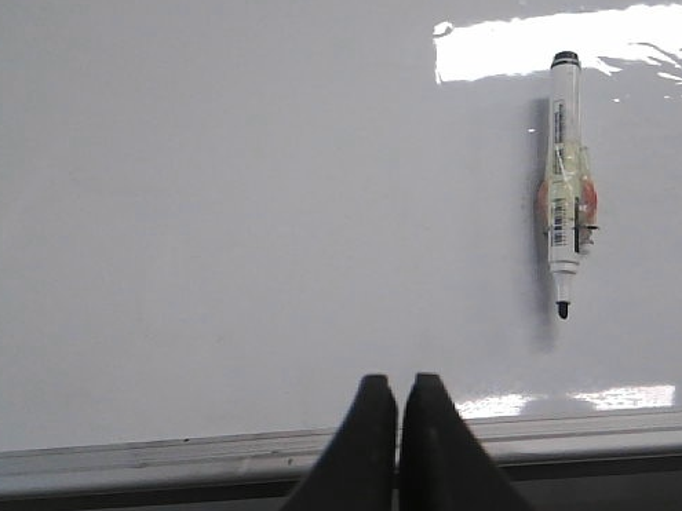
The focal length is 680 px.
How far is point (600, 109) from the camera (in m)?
0.36
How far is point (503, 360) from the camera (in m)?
0.32
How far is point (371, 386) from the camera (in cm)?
11.1
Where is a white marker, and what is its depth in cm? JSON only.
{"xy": [569, 201], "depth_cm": 32.4}
